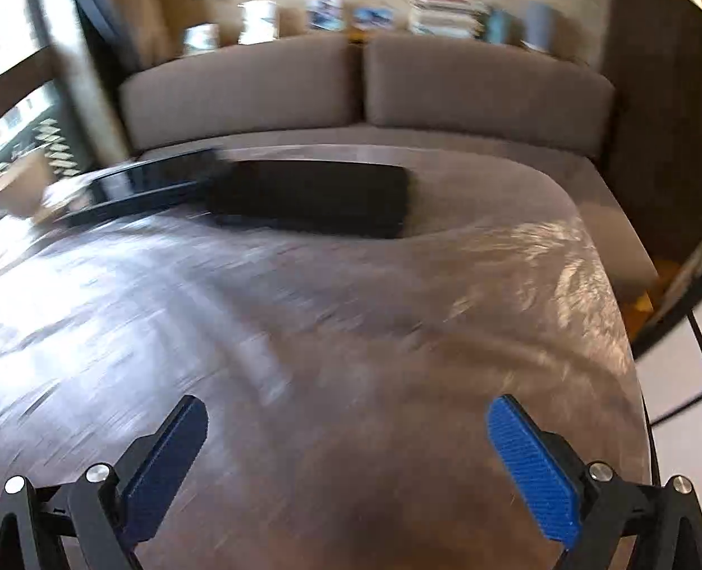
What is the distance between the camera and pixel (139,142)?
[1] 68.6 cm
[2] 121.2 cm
2

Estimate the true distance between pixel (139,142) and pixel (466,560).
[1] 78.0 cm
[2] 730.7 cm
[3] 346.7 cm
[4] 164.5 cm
4

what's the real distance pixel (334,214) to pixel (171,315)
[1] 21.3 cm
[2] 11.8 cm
2

